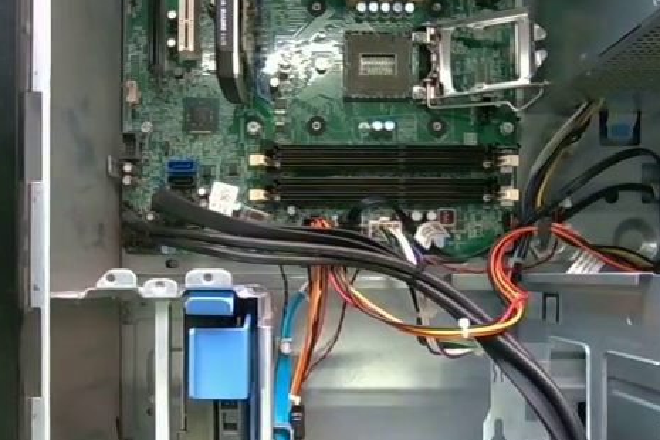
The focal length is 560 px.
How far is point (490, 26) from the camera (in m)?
0.345
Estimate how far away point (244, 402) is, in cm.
21.4
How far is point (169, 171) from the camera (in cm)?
34.2
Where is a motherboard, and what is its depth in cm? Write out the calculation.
Location: (283, 47)
Edges: (124, 90), (467, 90)
Size in pixels = 467 − 124 = 343 px
Actual size ≈ 21.3 cm
Depth = focal length × actual size ÷ size in pixels = 560 × 21.3 ÷ 343 = 34.8 cm
